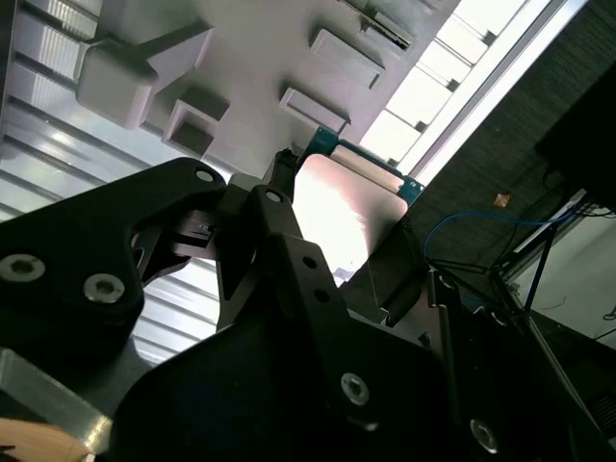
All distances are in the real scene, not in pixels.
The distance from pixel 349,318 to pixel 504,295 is 130.6 cm.
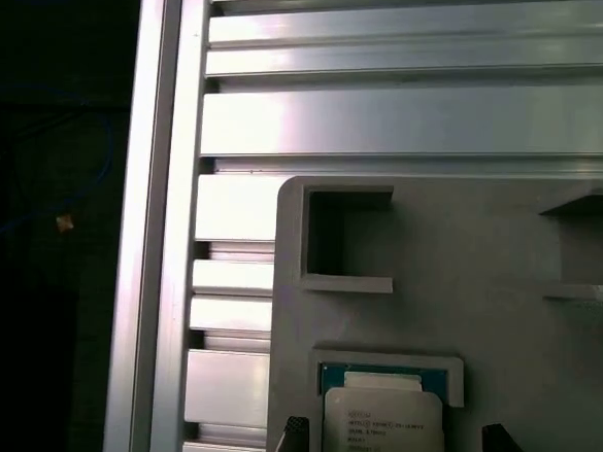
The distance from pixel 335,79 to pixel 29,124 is 124.8 cm.
